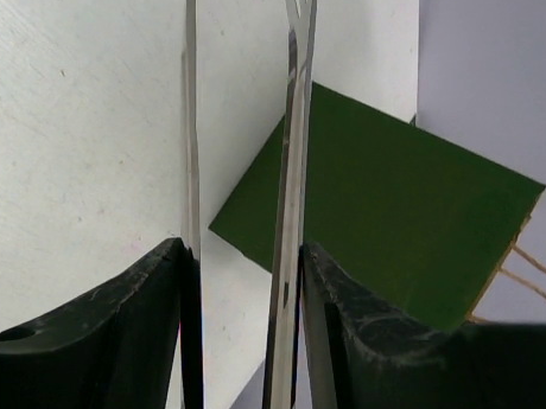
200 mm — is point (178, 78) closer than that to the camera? no
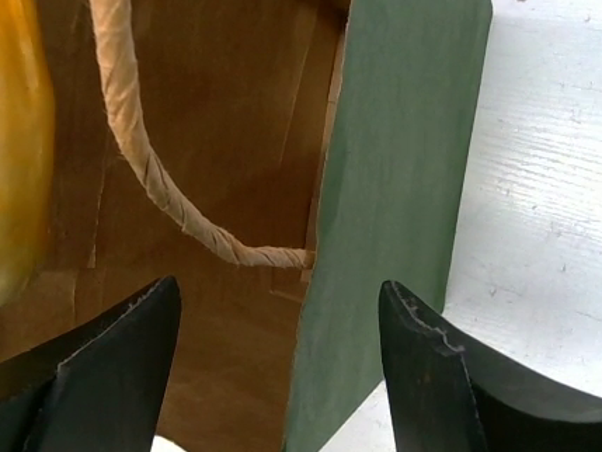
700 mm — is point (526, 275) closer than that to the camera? yes
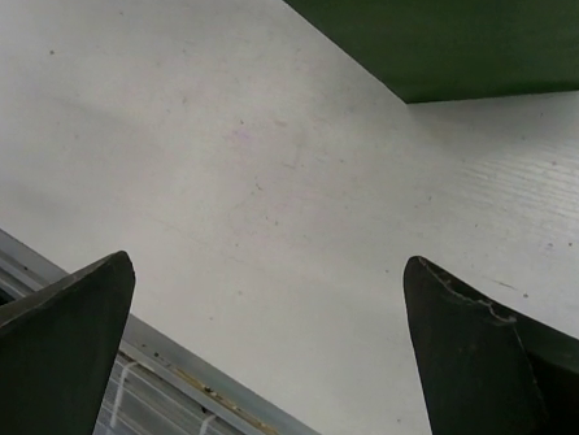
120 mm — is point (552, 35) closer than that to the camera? no
